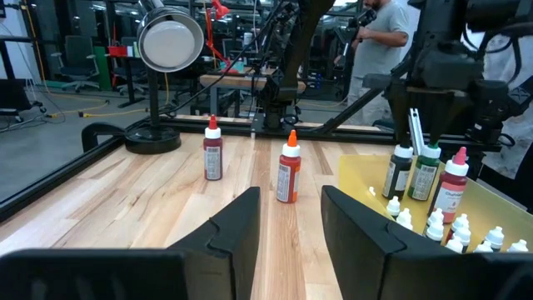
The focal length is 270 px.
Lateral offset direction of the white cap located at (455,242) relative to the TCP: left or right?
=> Looks like right.
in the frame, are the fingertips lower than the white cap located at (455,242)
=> No.
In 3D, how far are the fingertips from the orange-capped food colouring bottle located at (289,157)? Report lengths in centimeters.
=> Something like 31.3 cm.
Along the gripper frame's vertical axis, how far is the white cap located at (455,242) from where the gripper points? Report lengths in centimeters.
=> For the arm to point straight at the white cap located at (455,242), its up/down shift in the end effector's frame is 15.5 cm down.
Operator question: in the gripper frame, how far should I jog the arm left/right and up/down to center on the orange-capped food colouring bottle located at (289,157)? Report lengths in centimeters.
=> It's 2.1 cm to the right and 9.6 cm down.
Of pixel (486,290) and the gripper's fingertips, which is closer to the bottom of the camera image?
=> Pixel (486,290) is closer to the bottom edge than the gripper's fingertips.
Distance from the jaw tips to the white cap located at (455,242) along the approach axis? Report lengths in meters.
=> 0.169 m from the fingertips.
